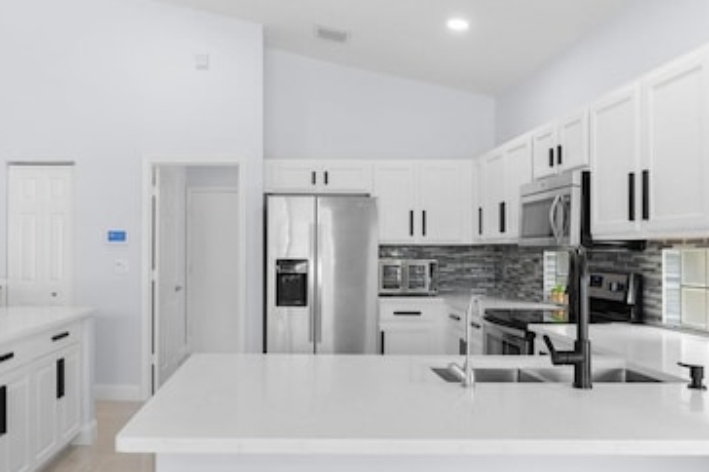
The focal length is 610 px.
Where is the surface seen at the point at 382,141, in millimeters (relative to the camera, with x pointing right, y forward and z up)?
(246, 6015, 909)

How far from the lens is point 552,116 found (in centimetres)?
483

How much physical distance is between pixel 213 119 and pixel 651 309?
12.0 feet

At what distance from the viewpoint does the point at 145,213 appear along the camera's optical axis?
5.17 metres

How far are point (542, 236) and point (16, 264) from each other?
4289 mm

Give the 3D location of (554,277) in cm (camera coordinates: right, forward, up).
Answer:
(150, 489, -33)

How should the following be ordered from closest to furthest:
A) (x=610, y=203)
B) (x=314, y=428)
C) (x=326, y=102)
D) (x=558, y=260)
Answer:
1. (x=314, y=428)
2. (x=610, y=203)
3. (x=558, y=260)
4. (x=326, y=102)

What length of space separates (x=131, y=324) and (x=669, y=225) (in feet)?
13.8

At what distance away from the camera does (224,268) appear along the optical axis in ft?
21.8

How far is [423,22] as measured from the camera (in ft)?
15.1

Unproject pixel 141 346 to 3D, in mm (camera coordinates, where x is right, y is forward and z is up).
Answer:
(-1887, 5181, -971)

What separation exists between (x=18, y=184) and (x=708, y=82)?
500 cm

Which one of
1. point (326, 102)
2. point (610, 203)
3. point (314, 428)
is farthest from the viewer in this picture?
point (326, 102)

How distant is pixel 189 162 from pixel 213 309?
1.98 meters

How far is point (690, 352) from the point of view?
8.59 ft

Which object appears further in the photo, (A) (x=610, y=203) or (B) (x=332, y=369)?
(A) (x=610, y=203)

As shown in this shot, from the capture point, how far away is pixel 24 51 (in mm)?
5067

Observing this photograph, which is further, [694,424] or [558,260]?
[558,260]

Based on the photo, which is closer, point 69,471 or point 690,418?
point 690,418

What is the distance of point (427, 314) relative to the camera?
17.2 ft

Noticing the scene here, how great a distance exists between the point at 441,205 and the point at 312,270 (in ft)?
4.38

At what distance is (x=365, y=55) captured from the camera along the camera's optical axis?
560 centimetres

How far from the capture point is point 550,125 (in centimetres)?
384
